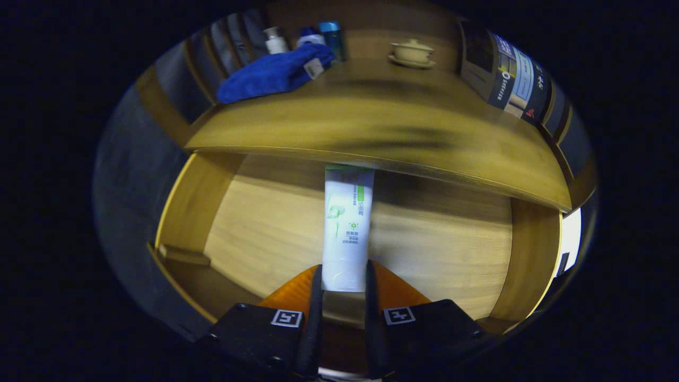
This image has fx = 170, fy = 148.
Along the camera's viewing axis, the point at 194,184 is 200 mm out.
